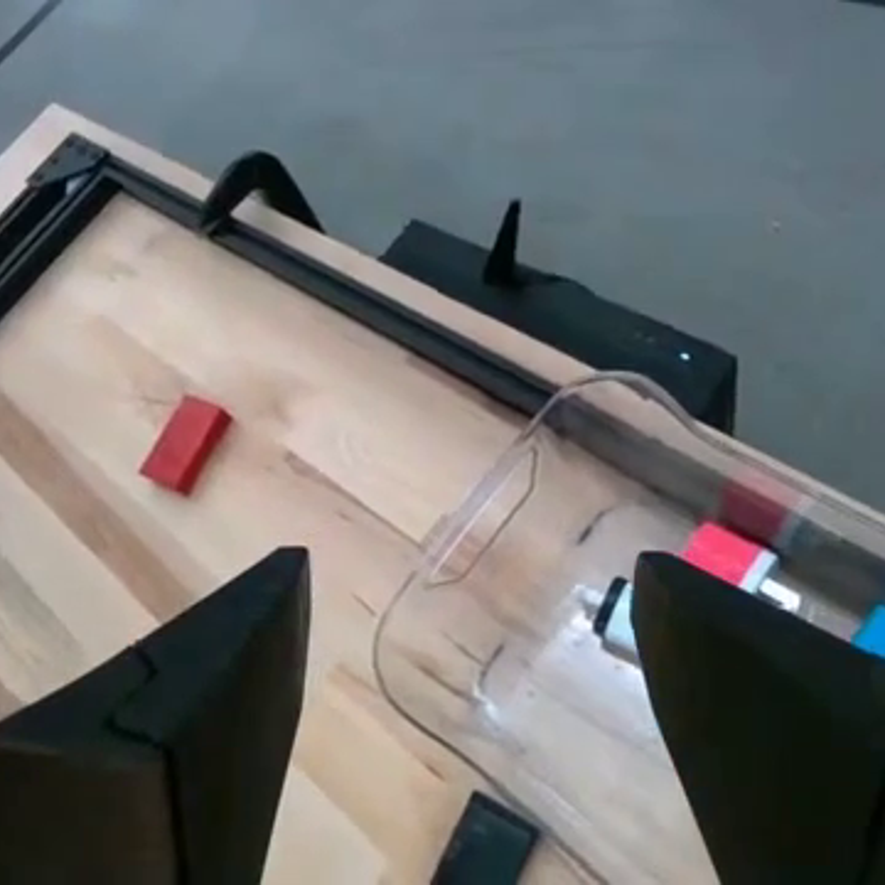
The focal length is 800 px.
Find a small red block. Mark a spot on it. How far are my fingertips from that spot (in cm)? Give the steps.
Where the fingertips would meet: at (474, 584), depth ≈ 10.9 cm
Small red block: at (197, 421), depth ≈ 53.0 cm
Ahead = object depth − fingertip depth = 53.0 − 10.9 = 42.1 cm
Right of the fingertips ≈ -14.3 cm
Down from the fingertips ≈ -3.6 cm
Distance = √(ahead² + right² + down²) = √(42.1² + (-14.3)² + (-3.6)²) = 44.6 cm
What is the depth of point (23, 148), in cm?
77.1
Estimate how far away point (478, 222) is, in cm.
171.1
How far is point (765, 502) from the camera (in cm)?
38.5
